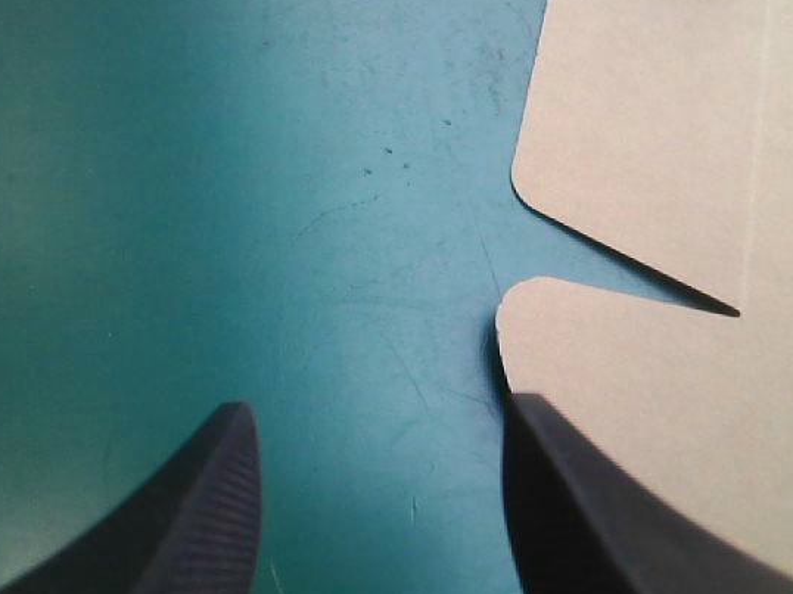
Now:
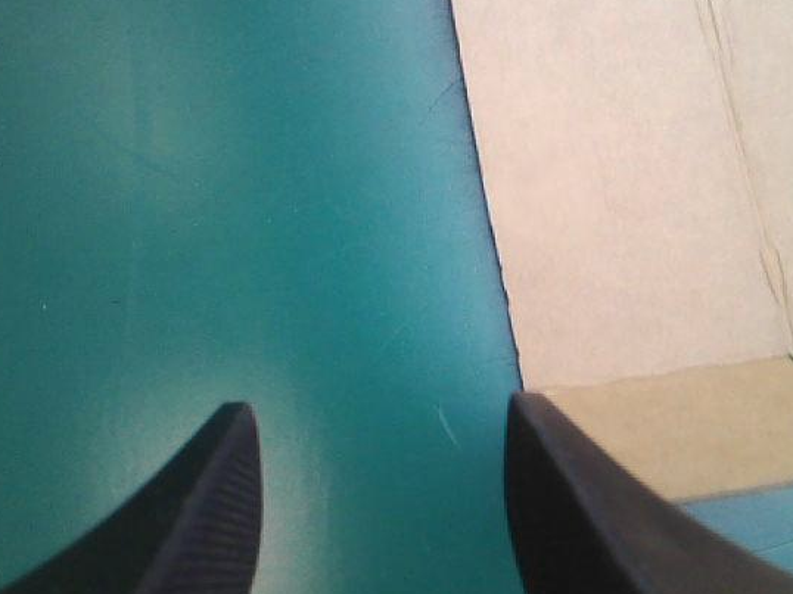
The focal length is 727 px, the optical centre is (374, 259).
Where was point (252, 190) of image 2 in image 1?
[96, 299]
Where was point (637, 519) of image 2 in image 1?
on the gripper
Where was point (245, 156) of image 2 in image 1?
[94, 262]
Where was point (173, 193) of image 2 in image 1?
[3, 293]
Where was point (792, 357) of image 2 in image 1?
hidden
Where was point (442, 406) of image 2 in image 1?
[276, 559]
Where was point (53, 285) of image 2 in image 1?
out of view
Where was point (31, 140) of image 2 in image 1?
out of view
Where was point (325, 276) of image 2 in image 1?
[164, 402]
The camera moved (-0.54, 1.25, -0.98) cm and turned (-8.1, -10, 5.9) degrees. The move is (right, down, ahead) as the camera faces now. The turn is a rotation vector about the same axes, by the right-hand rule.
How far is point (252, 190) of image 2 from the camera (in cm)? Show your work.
Match in image 1: (96, 299)
Lens distortion: small
With the camera's turn undone = (96, 299) rotated by (8.1, 10, -5.9) degrees = (234, 217)
Parallax in y = 217 - 190 = 27 px
Pixels from centre = 217 - 259 = -42 px
Depth = (focal length × move down - pixels from centre × move ahead) / parallax = (727 × 1.25 - (-42) × (-0.98)) / 27 = (908.75 - 41.16) / 27 = 867.59 / 27 = 32.1 cm
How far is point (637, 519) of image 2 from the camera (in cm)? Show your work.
Match in image 1: it moves with the camera, so can't triangulate
Estimated depth ≈ 8.0 cm
